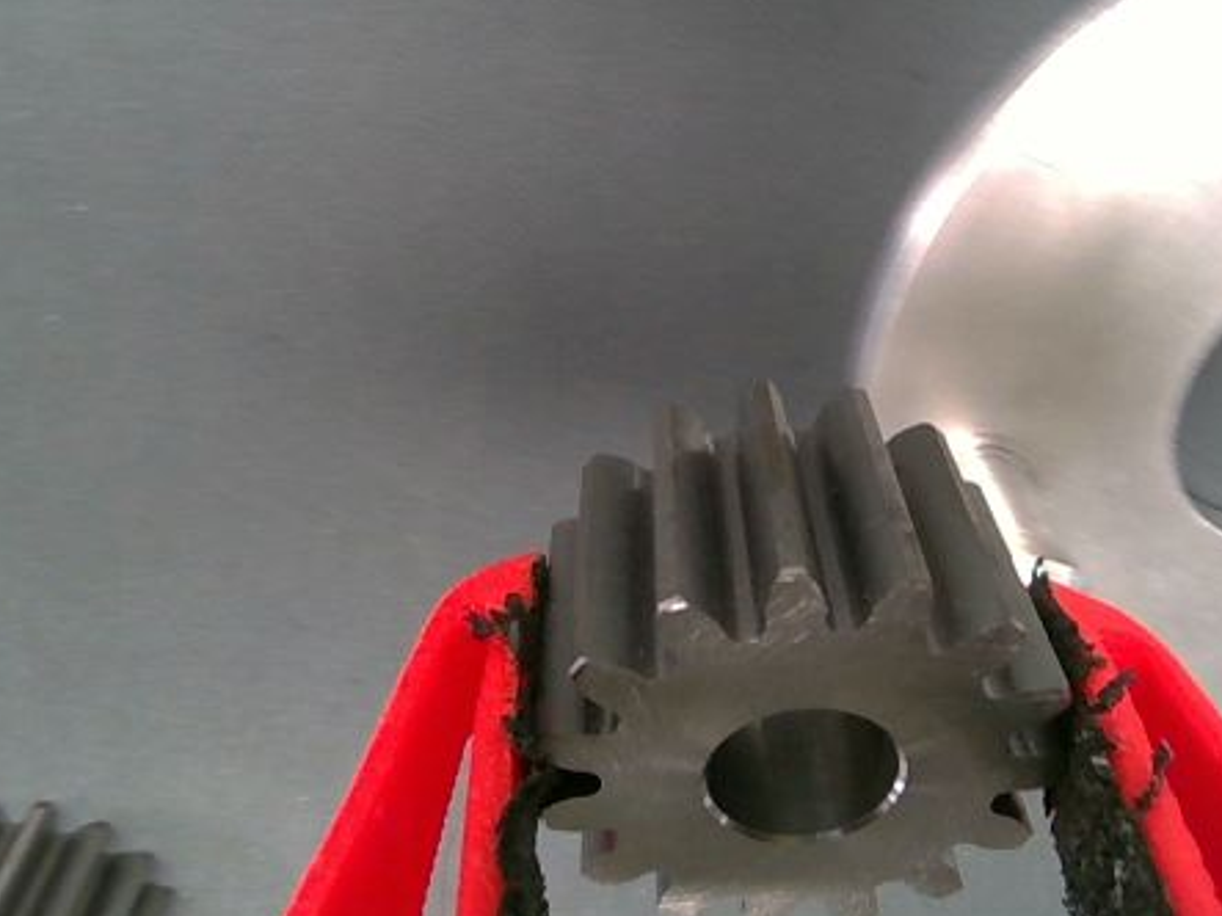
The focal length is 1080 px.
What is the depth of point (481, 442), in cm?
15.6
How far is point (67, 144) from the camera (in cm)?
13.1
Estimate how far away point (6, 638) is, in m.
0.17
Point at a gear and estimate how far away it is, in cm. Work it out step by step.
Pixel: (806, 685)
Edges: (545, 641), (1063, 673)
Apparent span = √((1063 - 545)² + (673 - 641)²) = 519 px
Actual span ≈ 4.0 cm
Distance = focal length · actual span / apparent span = 1080 · 4.0 / 519 = 8.3 cm
